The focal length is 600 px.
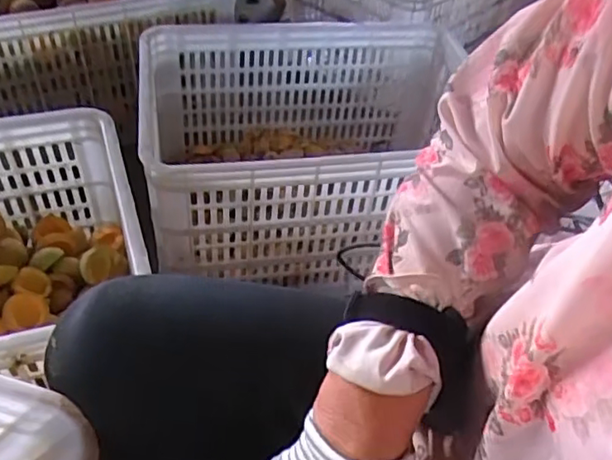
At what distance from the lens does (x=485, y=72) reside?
1.216 feet

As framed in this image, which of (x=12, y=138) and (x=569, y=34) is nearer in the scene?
(x=569, y=34)

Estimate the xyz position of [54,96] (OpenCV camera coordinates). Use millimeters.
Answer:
(-430, -228, 1029)

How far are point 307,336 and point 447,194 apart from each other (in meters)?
0.210

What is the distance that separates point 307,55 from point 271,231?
362mm

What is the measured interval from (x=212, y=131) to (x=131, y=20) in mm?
224

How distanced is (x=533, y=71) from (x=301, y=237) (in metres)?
0.567

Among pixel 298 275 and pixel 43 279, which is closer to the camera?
pixel 43 279

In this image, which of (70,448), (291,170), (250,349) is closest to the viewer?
(70,448)

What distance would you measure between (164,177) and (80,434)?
1.149 feet

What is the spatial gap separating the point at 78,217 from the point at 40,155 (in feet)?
0.399

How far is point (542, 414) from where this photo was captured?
0.289 m

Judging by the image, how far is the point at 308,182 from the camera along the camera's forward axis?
761 mm

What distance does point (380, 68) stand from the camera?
1.091m

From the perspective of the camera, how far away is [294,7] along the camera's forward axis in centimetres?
162.9

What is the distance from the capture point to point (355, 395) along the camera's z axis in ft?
1.118

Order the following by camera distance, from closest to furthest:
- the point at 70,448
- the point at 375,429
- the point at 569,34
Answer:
1. the point at 569,34
2. the point at 375,429
3. the point at 70,448

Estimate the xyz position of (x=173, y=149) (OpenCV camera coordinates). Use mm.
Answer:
(-234, -142, 1061)

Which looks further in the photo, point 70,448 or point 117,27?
point 117,27

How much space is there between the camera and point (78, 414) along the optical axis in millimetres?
435

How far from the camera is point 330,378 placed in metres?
0.357

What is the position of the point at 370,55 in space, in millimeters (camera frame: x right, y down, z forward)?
(115, -310, 1072)

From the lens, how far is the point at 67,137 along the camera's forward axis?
0.775 m
